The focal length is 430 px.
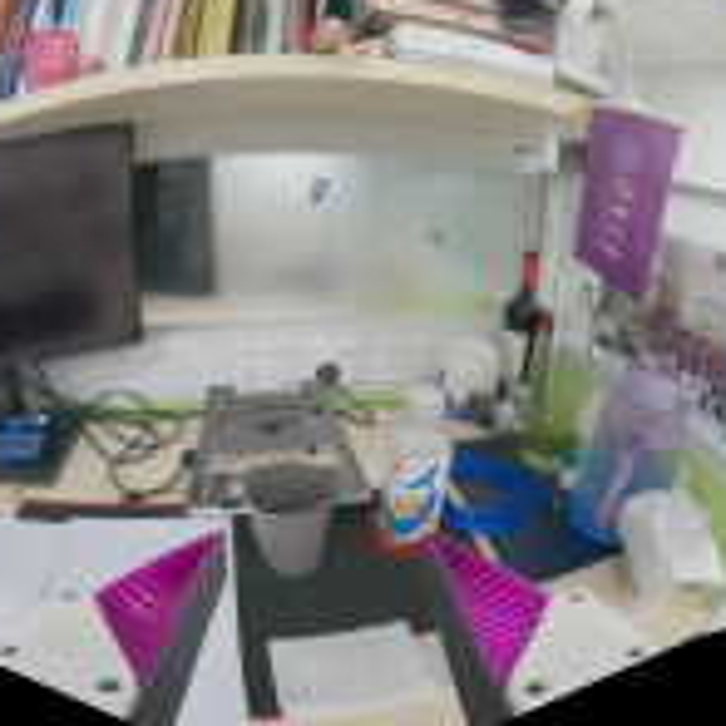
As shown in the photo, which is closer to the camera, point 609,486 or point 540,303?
point 609,486

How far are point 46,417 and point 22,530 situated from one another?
0.670 ft

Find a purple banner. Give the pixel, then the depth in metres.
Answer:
[629,190], 0.345 metres

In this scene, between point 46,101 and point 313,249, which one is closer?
point 46,101

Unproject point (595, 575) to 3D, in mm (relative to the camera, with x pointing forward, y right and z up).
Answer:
(398, 275, -240)

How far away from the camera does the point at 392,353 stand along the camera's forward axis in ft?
2.325

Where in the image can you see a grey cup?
[293,525]

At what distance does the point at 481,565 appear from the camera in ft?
0.393

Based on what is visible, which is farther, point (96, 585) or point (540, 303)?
point (540, 303)

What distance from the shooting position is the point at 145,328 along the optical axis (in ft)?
2.046

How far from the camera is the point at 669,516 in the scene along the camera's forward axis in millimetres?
340

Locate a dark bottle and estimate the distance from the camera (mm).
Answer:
(525, 328), 670 mm

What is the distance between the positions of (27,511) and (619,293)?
0.837 metres

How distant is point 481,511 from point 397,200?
467 millimetres

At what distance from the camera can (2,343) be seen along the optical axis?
1.466 ft

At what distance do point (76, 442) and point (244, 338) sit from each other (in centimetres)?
32.7

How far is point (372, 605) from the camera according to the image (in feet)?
1.231

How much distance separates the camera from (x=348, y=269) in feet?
2.200

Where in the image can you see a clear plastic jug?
(639, 437)

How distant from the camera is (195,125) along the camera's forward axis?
0.511 metres

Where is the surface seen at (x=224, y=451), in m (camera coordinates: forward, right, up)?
(0.536, -0.179, -0.117)

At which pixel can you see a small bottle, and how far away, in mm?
(412, 486), 403 mm
